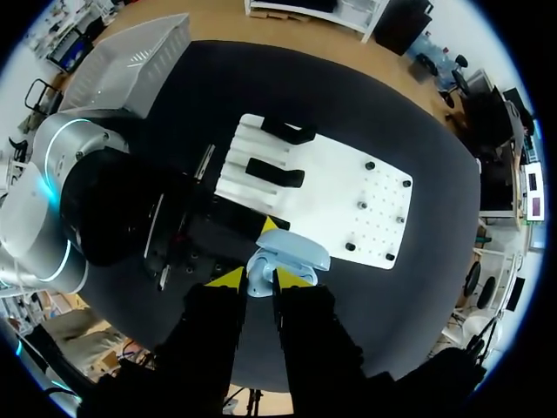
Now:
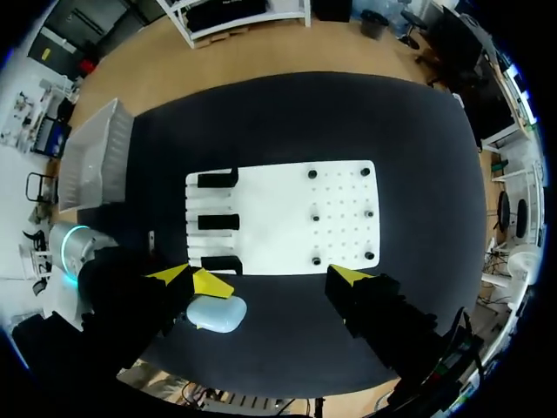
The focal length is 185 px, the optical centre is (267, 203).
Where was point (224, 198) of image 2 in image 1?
[280, 152]
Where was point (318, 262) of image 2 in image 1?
[351, 248]
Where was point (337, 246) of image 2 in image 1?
[369, 238]
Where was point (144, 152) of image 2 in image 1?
[194, 75]
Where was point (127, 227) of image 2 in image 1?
[138, 148]
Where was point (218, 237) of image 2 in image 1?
[257, 190]
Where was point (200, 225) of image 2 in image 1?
[249, 168]
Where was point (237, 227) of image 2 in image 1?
[297, 183]
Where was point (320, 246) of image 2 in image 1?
[356, 233]
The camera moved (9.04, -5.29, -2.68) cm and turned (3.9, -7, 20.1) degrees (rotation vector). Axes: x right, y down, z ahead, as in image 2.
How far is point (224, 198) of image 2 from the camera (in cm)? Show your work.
Match in image 1: (280, 152)
Lens distortion: small
Without the rotation = (280, 152) rotated by (-3.9, 7, -20.1) degrees = (286, 159)
Disparity in x = 286 − 224 = 62 px
Pixels from centre = 286 − 267 = 19 px
Depth = (focal length × move right − pixels from centre × move ahead) ÷ disparity = (185 × 9.04 − 19 × (-2.68)) ÷ 62 = (1672.4 − (-50.92)) ÷ 62 = 1723.32 ÷ 62 = 27.8 cm
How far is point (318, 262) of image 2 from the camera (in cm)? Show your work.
Match in image 1: (351, 248)
Lens distortion: too large to triangulate
Estimated depth ≈ 23.8 cm
